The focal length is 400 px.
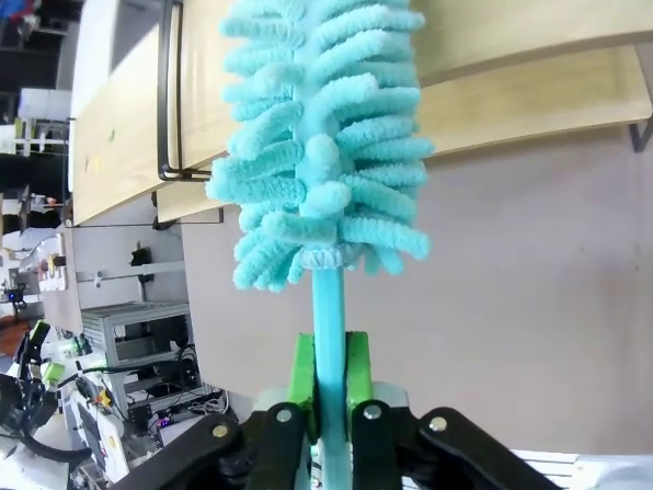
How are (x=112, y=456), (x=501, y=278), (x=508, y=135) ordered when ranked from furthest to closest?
(x=112, y=456), (x=501, y=278), (x=508, y=135)

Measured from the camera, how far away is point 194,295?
3.185ft

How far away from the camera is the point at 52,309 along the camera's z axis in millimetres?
2208

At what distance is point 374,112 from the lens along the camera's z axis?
0.368ft

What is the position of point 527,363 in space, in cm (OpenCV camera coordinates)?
(27.5, 16.1, 47.9)

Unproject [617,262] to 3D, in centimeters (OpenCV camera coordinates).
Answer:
(36.0, 2.0, 39.8)

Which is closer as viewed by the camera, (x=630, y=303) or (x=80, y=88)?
(x=630, y=303)

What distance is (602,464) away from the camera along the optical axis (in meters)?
0.496

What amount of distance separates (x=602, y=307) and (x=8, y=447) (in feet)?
2.825

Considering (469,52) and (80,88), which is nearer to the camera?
(469,52)

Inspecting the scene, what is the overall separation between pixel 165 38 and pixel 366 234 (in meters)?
0.353

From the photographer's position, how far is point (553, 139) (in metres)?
0.440

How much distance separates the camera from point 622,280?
0.394 meters

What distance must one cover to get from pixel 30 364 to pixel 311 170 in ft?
1.954

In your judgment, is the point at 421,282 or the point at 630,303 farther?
the point at 421,282

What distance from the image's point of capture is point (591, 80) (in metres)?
0.276

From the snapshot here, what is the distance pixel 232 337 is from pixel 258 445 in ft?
2.723

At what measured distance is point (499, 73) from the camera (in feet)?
1.089

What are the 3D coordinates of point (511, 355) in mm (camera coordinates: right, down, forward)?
(255, 152, 494)

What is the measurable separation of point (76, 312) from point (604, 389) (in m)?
2.182

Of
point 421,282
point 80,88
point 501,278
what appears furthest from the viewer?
point 80,88

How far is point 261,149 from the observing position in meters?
0.111

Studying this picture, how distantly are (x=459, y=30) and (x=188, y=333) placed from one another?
254.9 centimetres
